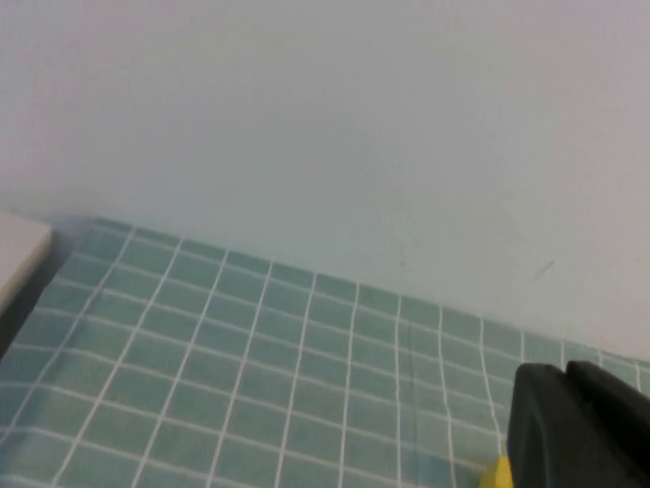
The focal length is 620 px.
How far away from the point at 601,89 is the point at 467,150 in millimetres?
122

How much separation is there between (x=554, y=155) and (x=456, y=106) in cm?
10.8

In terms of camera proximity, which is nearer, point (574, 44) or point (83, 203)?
point (574, 44)

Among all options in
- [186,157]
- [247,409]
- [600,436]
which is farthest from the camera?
[186,157]

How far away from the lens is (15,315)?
56.4cm

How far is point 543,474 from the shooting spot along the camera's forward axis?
94mm

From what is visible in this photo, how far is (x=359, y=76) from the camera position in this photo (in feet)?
1.750

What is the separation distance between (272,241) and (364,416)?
0.210 metres

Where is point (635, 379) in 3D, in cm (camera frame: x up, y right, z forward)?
(-14.4, 34.1, 69.0)

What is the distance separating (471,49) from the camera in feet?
1.698

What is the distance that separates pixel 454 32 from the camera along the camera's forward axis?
50.9 cm

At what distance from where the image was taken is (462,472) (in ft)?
1.685

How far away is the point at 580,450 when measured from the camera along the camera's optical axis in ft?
0.268

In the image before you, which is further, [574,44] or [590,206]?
[590,206]

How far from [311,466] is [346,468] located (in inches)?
1.15

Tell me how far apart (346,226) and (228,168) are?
0.133 m

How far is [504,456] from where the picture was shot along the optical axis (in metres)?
0.488

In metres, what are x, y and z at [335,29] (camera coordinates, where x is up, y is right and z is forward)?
(0.181, 0.007, 0.509)

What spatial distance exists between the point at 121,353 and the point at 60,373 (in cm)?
4.9

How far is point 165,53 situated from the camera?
1.723ft

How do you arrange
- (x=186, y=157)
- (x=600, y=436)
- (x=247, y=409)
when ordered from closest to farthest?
(x=600, y=436) → (x=247, y=409) → (x=186, y=157)

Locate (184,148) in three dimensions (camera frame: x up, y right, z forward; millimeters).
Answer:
(95, -134, 581)

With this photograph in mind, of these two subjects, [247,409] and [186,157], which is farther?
[186,157]
